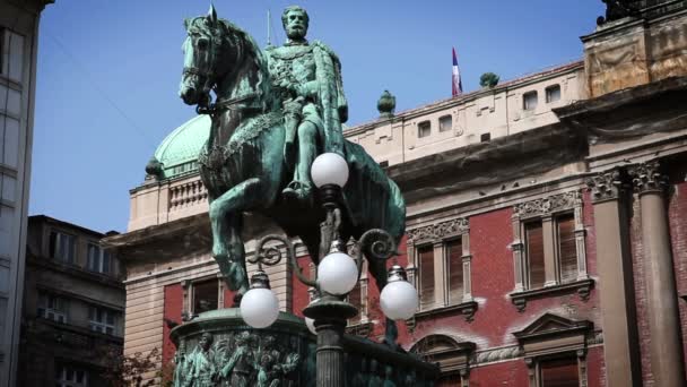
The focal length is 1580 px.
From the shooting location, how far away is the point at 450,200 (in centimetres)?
3747

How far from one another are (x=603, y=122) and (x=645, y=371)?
18.2 ft

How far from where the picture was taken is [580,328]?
34.1 metres

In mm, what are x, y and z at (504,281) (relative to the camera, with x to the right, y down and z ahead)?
(3666, 1994, 36031)

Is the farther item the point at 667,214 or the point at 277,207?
the point at 667,214

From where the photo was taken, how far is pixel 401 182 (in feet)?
125

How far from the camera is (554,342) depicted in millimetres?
34562

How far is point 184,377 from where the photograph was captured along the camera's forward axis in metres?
14.3

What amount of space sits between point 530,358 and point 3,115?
814 inches

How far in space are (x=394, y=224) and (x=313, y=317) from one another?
311 centimetres

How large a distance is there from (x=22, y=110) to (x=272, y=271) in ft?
42.2

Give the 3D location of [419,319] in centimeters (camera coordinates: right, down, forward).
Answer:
(177, 292, 3662)

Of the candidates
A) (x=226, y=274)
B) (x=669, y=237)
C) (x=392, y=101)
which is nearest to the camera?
(x=226, y=274)

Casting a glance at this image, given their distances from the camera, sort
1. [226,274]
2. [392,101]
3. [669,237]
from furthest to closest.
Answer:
1. [392,101]
2. [669,237]
3. [226,274]

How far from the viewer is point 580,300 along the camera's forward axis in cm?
3447

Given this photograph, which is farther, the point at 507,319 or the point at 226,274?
the point at 507,319

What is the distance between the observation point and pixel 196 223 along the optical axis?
41344mm

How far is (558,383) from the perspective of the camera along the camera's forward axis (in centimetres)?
3441

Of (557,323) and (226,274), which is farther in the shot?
(557,323)

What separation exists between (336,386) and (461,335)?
924 inches

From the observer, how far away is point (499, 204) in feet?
120

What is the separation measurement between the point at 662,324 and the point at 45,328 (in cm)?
2408

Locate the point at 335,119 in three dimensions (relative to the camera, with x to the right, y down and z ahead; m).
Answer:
(-0.08, -0.72, 15.48)
